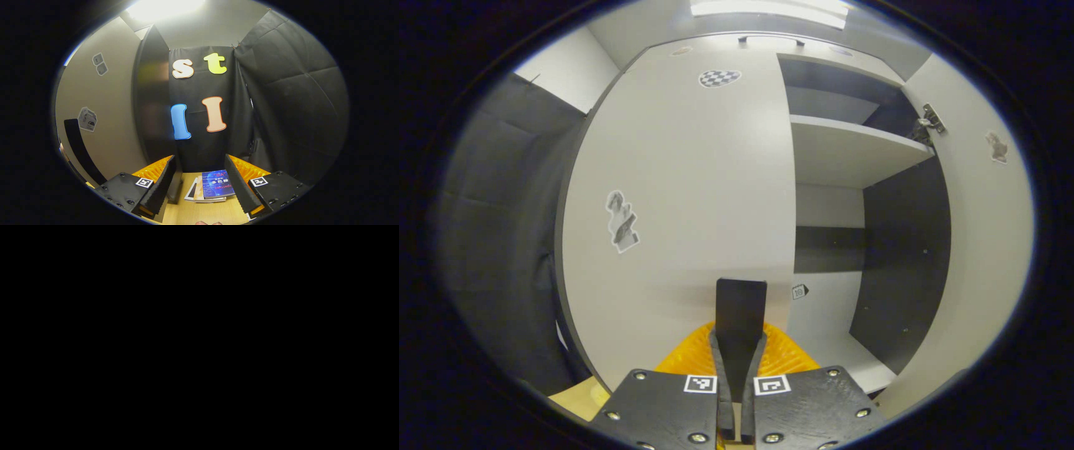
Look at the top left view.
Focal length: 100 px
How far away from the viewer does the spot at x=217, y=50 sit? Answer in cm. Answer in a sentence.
From the look of it, the spot at x=217, y=50 is 79.7 cm from the camera.

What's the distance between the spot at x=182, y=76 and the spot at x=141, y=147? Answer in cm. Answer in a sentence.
The spot at x=182, y=76 and the spot at x=141, y=147 are 69.2 cm apart.

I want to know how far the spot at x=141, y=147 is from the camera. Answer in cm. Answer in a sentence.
In this image, the depth of the spot at x=141, y=147 is roughly 24.5 cm.

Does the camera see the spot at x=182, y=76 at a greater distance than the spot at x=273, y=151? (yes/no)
Yes.

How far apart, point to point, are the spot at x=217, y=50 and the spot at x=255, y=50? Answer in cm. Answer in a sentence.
In the real scene, the spot at x=217, y=50 and the spot at x=255, y=50 are separated by 42.4 cm, point to point.

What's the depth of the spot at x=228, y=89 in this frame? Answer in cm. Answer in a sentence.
The distance from the camera to the spot at x=228, y=89 is 78.9 cm.

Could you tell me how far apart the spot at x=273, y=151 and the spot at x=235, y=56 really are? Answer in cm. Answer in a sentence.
Between the spot at x=273, y=151 and the spot at x=235, y=56, the distance is 99.1 cm.

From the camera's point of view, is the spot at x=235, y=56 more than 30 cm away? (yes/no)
Yes.

